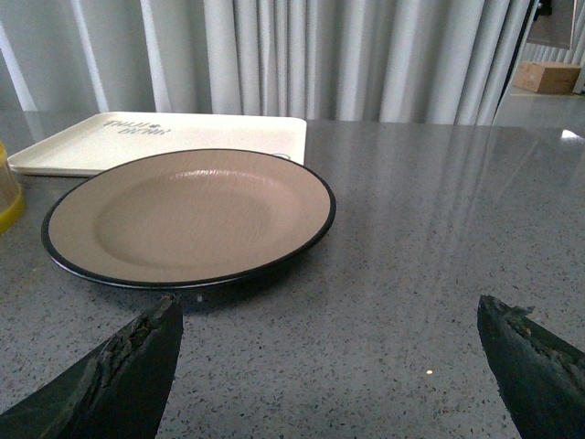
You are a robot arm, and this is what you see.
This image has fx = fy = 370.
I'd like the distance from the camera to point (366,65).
approximately 0.685 m
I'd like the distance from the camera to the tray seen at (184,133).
approximately 0.637 m
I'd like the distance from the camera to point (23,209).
approximately 0.386 m
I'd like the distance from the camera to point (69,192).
approximately 0.307 m
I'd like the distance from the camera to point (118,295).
approximately 0.274 m
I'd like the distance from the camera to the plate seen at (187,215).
approximately 0.339 m
